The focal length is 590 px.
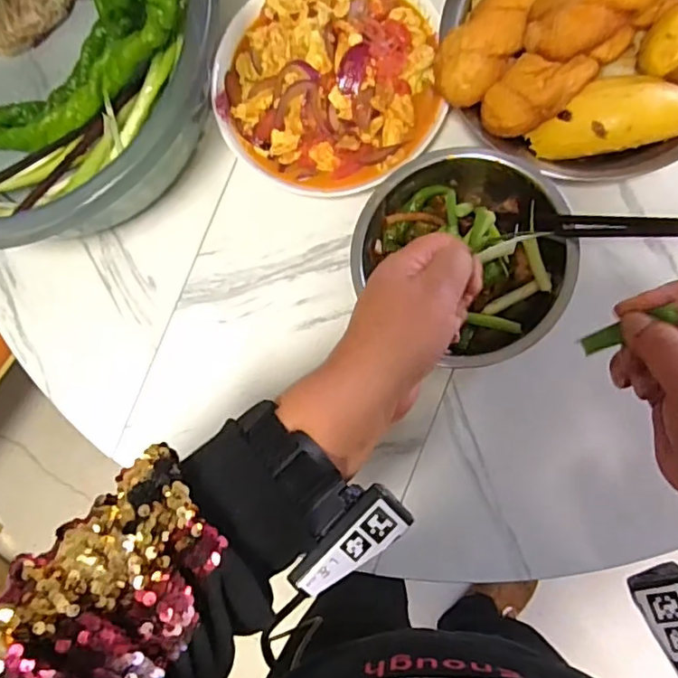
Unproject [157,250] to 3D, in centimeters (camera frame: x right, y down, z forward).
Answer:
(-16.5, -7.9, 54.7)

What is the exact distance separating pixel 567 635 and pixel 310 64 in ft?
3.499

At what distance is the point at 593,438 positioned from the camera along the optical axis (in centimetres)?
46.4

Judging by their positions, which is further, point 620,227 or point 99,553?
point 620,227

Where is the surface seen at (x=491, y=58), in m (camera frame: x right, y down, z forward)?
(0.114, -0.208, 0.451)

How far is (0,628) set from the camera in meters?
0.235

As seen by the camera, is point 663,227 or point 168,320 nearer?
point 663,227

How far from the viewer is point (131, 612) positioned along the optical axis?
0.254 m

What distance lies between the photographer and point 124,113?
0.532m

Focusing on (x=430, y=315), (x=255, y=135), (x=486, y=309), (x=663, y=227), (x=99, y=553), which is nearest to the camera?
(x=99, y=553)

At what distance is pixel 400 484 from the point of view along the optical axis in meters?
0.478

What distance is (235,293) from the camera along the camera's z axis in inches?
20.91

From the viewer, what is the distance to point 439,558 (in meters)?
0.466

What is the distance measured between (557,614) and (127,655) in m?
1.059

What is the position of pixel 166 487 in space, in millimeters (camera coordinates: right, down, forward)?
(-78, 68, 265)

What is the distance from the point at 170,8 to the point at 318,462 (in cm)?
35.7

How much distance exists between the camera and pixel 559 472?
1.535 ft

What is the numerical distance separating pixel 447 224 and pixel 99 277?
1.042ft

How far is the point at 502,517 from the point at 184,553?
297mm

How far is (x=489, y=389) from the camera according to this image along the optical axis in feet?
1.581

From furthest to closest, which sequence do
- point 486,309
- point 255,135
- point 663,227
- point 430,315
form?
1. point 255,135
2. point 486,309
3. point 663,227
4. point 430,315

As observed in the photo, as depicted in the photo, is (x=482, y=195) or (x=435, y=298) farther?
(x=482, y=195)

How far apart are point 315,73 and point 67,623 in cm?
42.8
